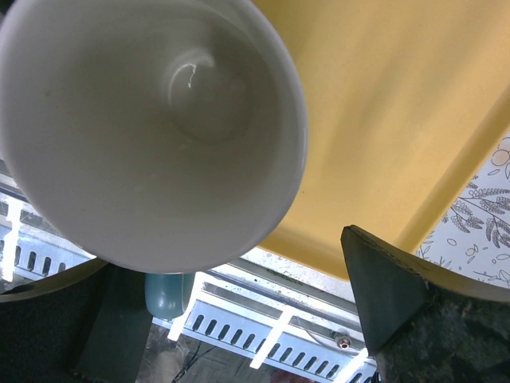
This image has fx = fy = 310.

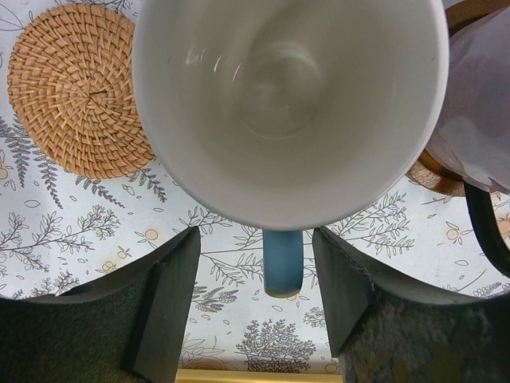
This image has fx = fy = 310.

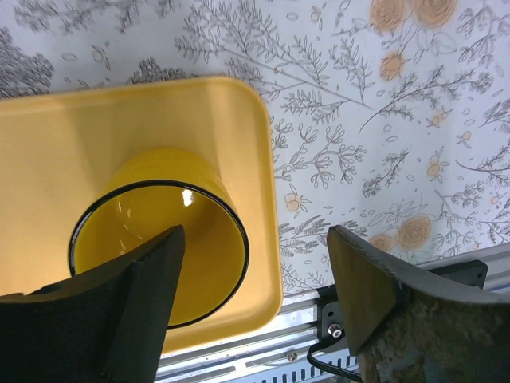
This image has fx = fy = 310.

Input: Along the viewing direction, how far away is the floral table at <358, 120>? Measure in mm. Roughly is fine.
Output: 252 millimetres.
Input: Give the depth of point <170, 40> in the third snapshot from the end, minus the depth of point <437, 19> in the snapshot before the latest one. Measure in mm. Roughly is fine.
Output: 51 millimetres.
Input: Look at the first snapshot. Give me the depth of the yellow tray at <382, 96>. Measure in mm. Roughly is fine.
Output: 171 millimetres.
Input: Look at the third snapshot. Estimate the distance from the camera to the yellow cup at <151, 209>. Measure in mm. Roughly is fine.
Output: 233 millimetres.
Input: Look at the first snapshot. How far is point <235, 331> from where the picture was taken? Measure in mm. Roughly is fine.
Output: 248 millimetres.
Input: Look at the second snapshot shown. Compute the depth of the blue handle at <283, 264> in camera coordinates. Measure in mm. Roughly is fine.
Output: 101 millimetres.
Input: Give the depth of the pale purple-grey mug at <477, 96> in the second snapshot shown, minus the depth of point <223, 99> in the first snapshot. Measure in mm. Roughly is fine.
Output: -37 millimetres.
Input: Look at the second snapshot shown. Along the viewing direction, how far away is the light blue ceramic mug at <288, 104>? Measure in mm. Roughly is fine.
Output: 161 millimetres.
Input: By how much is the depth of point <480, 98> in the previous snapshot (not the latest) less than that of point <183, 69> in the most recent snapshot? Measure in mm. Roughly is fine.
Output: 92 millimetres.
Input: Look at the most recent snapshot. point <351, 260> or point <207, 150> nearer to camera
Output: Point <351, 260>.
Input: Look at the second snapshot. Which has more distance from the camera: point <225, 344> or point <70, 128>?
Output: Point <225, 344>.
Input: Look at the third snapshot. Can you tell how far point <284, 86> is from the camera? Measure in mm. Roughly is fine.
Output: 228 millimetres.
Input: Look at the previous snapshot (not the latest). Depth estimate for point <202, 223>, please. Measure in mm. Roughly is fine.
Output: 210 millimetres.
